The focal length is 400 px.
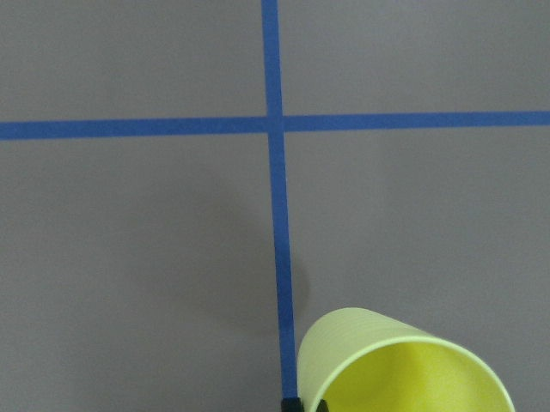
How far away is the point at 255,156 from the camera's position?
0.815ft

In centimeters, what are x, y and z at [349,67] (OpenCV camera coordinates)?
(4.7, -9.0, 25.5)

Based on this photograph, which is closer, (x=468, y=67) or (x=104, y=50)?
(x=104, y=50)

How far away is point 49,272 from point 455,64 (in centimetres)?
28.8

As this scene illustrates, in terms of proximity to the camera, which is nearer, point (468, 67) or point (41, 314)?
point (41, 314)

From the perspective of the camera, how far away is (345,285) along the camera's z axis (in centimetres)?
26.4

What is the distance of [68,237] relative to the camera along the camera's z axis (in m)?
0.233

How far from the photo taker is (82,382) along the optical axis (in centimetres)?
24.0

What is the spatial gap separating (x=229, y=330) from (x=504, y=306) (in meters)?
0.196

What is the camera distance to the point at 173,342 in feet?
0.811

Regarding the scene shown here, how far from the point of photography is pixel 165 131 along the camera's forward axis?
9.39 inches

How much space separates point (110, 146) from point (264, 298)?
13.1 cm

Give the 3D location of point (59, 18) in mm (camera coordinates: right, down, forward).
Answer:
(-122, -107, 224)

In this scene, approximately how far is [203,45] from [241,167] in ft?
0.249

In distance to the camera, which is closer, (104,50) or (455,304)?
(104,50)

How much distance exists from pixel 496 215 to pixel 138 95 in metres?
0.249

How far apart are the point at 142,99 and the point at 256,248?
0.370ft

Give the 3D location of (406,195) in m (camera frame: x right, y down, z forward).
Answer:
(0.088, -0.009, 0.267)

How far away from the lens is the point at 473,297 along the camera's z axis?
28.1 centimetres

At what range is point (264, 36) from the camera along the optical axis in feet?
0.802

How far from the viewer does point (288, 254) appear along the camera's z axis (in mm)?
256
